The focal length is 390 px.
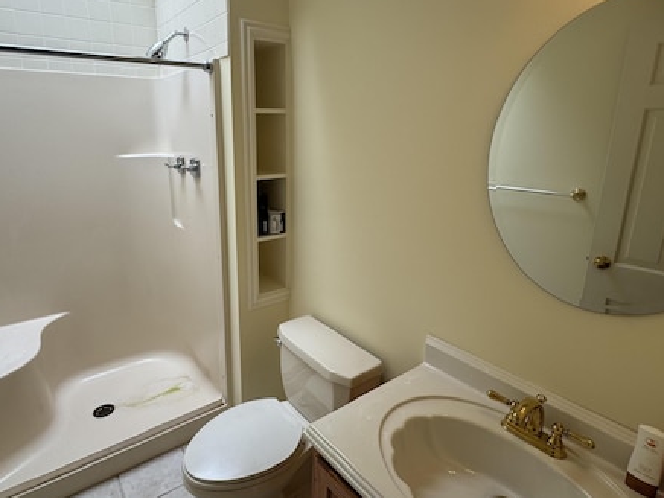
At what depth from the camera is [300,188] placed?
1704 mm

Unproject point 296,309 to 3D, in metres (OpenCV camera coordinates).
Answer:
(-0.19, 0.29, 1.89)

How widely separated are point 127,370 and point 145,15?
2.18 m

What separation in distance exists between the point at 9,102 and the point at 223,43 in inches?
49.2

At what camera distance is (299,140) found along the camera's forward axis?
1.65 m

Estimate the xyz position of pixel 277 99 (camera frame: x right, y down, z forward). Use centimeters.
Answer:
(-25, -67, 167)

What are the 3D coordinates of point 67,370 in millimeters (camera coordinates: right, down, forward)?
(-1545, 705, 2122)

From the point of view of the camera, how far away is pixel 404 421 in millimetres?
1071

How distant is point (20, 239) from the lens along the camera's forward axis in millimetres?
1906

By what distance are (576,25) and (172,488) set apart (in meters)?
2.13

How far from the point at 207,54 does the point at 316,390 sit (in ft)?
4.75

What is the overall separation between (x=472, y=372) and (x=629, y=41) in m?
0.88

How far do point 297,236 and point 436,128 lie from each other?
84 cm

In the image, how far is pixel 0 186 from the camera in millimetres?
1799

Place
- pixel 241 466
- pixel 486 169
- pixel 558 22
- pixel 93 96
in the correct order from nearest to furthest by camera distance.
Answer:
pixel 558 22, pixel 486 169, pixel 241 466, pixel 93 96

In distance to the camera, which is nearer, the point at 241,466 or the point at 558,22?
the point at 558,22

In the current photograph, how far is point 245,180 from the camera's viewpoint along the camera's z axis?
1.61m

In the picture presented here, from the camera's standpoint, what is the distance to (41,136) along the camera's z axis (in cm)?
188

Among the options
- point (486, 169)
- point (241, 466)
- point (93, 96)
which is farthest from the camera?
point (93, 96)

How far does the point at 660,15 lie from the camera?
2.58ft

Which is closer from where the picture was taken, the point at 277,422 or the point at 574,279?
the point at 574,279

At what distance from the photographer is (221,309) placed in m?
1.84

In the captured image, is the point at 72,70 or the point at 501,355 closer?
the point at 501,355
